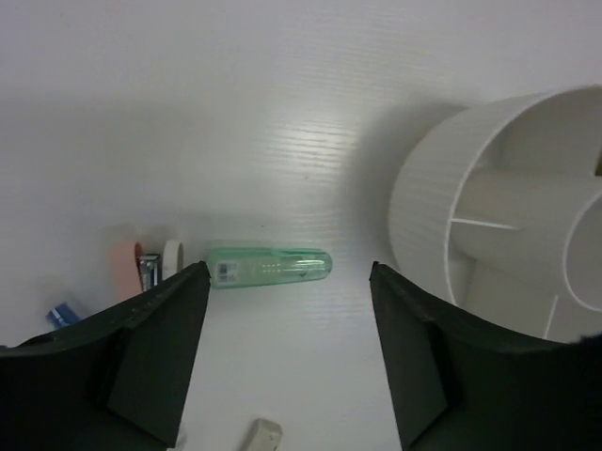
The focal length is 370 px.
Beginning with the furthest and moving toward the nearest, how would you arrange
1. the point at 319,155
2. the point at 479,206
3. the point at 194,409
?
the point at 194,409 → the point at 319,155 → the point at 479,206

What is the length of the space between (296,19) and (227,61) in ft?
0.169

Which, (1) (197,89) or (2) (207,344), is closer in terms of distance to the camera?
(1) (197,89)

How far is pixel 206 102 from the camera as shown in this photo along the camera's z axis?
23.1 cm

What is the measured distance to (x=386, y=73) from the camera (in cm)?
24.8

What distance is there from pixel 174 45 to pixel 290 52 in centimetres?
7.1

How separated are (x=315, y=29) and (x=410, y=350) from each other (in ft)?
0.695

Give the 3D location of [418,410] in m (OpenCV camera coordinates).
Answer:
(0.027, 0.045, 0.088)

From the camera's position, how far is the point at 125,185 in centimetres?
23.2

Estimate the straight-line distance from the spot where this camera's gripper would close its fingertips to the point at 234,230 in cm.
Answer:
11.1

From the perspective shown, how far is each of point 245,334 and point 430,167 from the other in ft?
0.560

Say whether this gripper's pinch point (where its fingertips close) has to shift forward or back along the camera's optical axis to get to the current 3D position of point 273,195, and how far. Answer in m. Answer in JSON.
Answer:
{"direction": "forward", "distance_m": 0.102}

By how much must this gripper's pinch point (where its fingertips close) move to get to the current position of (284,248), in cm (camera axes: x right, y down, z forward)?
(-0.7, -0.3, 11.0)

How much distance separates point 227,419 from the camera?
11.02 inches

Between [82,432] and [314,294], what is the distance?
20.9 centimetres

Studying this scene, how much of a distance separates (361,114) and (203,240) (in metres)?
0.137

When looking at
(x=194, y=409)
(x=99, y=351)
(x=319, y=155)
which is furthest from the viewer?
(x=194, y=409)

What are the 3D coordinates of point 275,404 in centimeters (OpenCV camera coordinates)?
(-2.3, 13.9, 28.5)

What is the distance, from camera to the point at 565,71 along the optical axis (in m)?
0.273

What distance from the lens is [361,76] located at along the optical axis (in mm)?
246

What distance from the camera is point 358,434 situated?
30.6 centimetres

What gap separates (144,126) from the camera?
0.227 meters

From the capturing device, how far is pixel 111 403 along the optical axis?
0.074 m

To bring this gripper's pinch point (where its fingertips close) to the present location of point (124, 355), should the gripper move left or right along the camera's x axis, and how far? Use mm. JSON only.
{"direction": "left", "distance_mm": 33}

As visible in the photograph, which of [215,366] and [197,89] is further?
[215,366]

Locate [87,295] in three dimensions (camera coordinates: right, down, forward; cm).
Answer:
(-14.3, 4.6, 24.1)

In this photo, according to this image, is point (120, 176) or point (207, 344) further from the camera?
point (207, 344)
